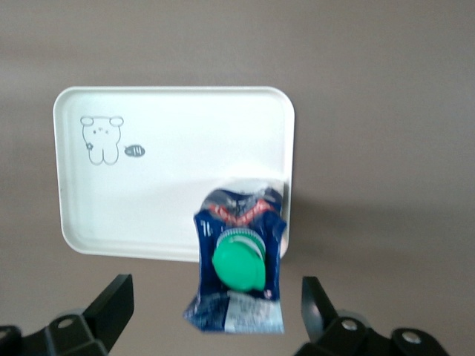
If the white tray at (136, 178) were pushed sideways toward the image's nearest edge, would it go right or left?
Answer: Left.
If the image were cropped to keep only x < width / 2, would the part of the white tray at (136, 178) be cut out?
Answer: No.
